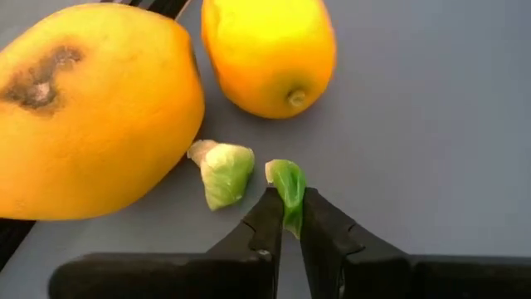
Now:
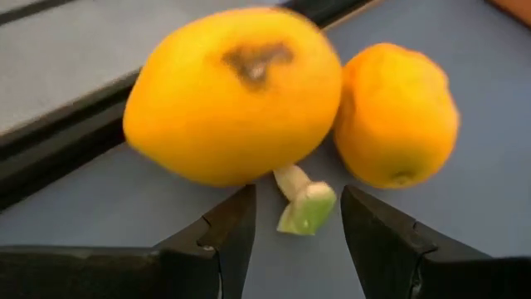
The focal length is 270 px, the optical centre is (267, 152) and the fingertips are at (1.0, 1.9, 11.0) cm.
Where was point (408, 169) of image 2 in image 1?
[294, 86]
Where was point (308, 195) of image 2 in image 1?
[209, 164]
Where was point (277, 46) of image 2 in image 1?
[57, 52]
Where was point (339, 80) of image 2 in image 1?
[169, 46]
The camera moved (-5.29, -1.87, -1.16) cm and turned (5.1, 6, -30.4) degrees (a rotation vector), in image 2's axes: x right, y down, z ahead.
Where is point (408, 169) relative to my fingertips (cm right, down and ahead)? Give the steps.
In image 1: (294, 86)
Lens distortion: small
Without the rotation = (294, 86) rotated by (-5.1, -6, 30.4) degrees = (289, 125)
Shift in x = 289 - 408 = -119 px
Pixels from centre = 289 - 267 = 22 px
Depth = (focal length × move right - pixels from centre × move ahead) / shift = (270 × (-5.29) - 22 × (-1.16)) / (-119) = (-1428.3 - (-25.52)) / (-119) = -1402.78 / (-119) = 11.8 cm
Right of the camera = (x - centre x) × depth / focal length = (408 - 267) × 11.8 / 270 = 6.2 cm
Down from the camera = (y - centre y) × depth / focal length = (169 - 152) × 11.8 / 270 = 0.7 cm
From the fingertips = (right, down, depth) - fingertips = (6.2, 0.7, 11.8) - (1.0, 1.9, 11.0) = (5.2, -1.2, 0.8) cm
Between the fingers? no
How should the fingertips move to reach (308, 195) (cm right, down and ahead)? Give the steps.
In image 1: (209, 164)
Lens distortion: small
Without the rotation = (209, 164) rotated by (-5.1, -6, 30.4) degrees = (175, 148)
Shift in x = 175 - 308 = -133 px
Pixels from centre = 175 - 267 = -92 px
Depth = (focal length × move right - pixels from centre × move ahead) / shift = (270 × (-5.29) - (-92) × (-1.16)) / (-133) = (-1428.3 - 106.72) / (-133) = -1535.02 / (-133) = 11.5 cm
Right of the camera = (x - centre x) × depth / focal length = (308 - 267) × 11.5 / 270 = 1.7 cm
Down from the camera = (y - centre y) × depth / focal length = (195 - 152) × 11.5 / 270 = 1.8 cm
From the fingertips = (right, down, depth) - fingertips = (1.7, 1.8, 11.5) - (1.0, 1.9, 11.0) = (0.7, -0.1, 0.5) cm
Between the fingers? maybe
